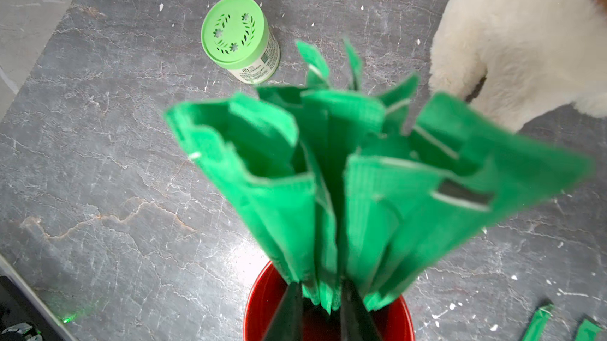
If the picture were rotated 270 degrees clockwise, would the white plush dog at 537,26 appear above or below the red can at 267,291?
above
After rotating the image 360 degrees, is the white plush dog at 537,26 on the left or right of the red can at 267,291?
right
